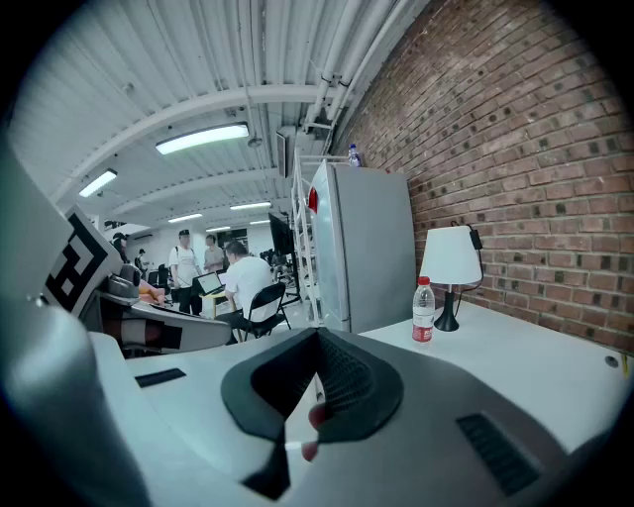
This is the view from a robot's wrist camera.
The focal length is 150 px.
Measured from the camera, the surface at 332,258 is 0.765 metres away.
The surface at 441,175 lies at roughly 0.617 metres from the camera.
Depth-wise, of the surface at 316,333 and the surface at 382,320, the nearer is the surface at 316,333.
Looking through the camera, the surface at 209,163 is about 2.298 metres away.
